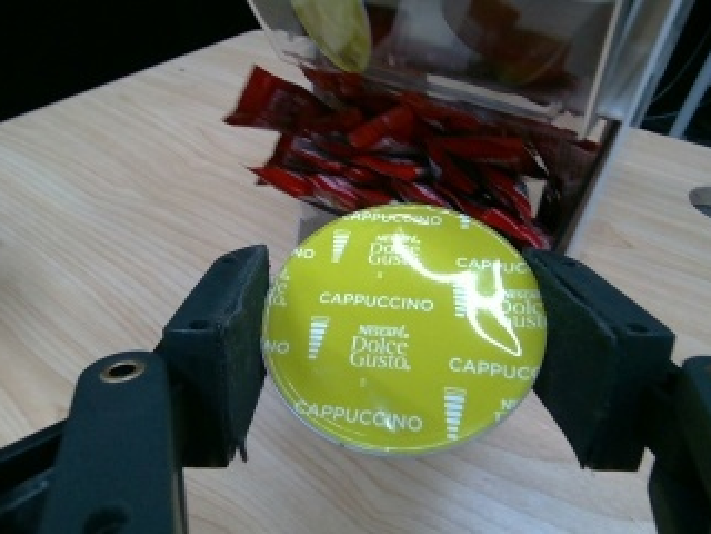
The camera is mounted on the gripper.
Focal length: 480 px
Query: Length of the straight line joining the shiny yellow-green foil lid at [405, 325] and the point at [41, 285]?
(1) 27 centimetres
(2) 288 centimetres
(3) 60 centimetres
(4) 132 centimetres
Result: 1
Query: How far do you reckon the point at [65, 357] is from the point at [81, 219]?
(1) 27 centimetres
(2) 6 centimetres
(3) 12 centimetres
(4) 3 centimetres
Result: 3
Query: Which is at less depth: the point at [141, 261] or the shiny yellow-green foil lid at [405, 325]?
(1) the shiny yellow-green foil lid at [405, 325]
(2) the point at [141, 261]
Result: 1
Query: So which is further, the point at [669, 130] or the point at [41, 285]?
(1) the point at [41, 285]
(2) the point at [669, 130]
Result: 2
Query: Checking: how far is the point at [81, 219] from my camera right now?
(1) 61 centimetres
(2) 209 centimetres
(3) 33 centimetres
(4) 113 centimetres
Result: 3
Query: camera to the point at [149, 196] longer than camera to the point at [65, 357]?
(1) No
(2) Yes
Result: 2
